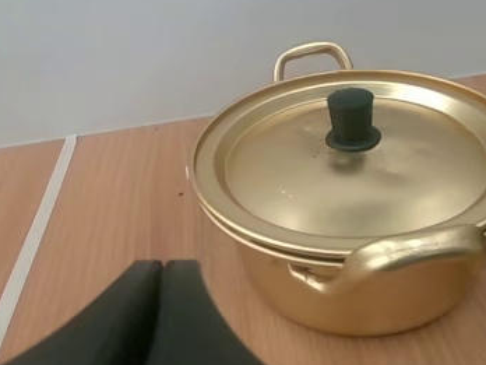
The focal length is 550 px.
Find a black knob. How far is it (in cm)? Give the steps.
Pixel: (351, 120)
Endpoints: (353, 88), (353, 151)
Span in the image = 151 − 88 = 63 px
Real span ≈ 3.2 cm
Distance = focal length × real span / span in the image = 550 × 3.2 / 63 = 27.9 cm
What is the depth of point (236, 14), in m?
0.451
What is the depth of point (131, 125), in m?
0.503
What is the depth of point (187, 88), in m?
0.486
